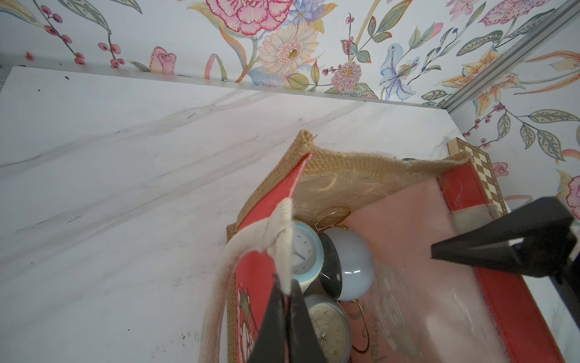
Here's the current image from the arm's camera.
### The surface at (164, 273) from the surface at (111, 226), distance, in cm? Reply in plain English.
The 3D distance between the surface at (164, 273) and the surface at (111, 226) comes to 9.7 cm.

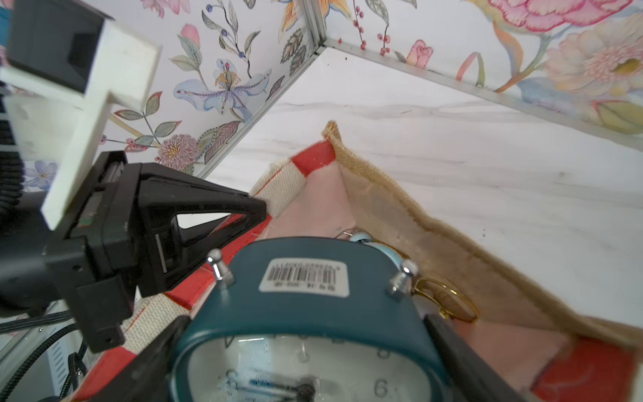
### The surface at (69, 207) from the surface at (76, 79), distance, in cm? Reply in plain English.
The 3D distance between the surface at (69, 207) and the surface at (76, 79) comes to 5.6 cm.

